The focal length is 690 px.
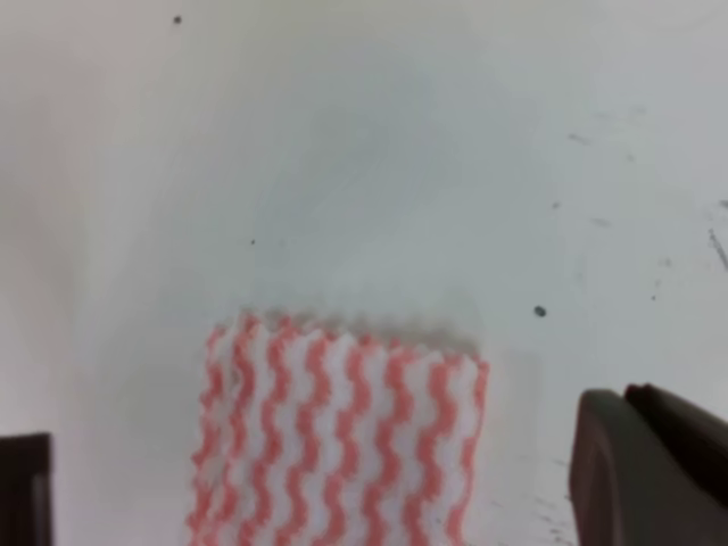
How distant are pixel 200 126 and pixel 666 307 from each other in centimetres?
17.0

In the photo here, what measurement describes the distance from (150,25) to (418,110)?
0.100m

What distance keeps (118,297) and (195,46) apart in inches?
3.71

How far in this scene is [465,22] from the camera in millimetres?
231

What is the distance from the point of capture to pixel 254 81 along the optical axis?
0.244 m

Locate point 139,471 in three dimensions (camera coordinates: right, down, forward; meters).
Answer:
(-0.078, 0.065, 0.257)

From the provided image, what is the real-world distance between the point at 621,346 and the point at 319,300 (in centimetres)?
10.2

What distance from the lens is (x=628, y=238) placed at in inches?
8.95

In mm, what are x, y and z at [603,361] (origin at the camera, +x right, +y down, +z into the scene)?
(83, 22, 229)

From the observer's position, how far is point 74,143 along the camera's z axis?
25.5cm

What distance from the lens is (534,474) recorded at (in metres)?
0.233

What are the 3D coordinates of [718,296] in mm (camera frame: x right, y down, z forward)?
(118, 1, 224)

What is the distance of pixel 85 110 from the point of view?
0.254 metres

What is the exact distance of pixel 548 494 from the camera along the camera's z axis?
233 mm

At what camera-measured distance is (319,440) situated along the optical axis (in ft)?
0.775

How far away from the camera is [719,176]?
0.222m

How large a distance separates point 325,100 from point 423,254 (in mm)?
63

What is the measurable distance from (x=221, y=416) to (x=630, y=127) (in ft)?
0.551
